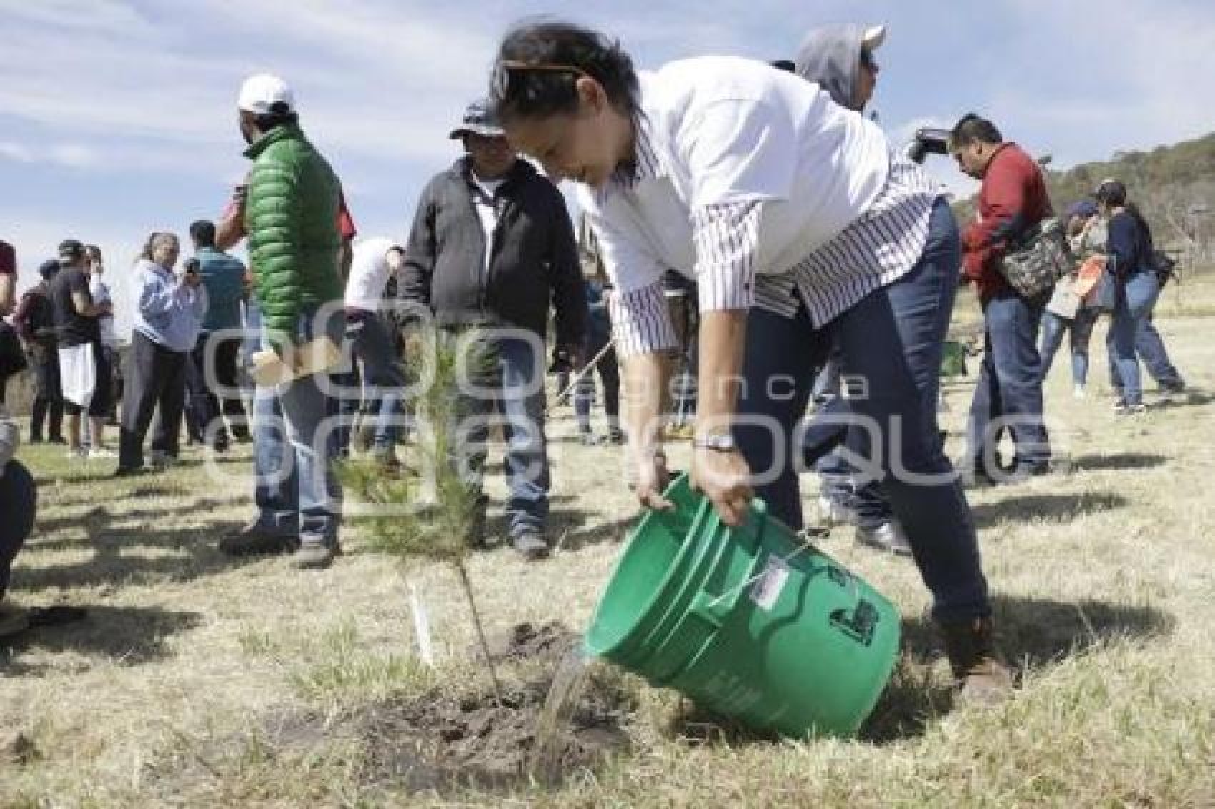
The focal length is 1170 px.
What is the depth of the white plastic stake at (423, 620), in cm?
318.0
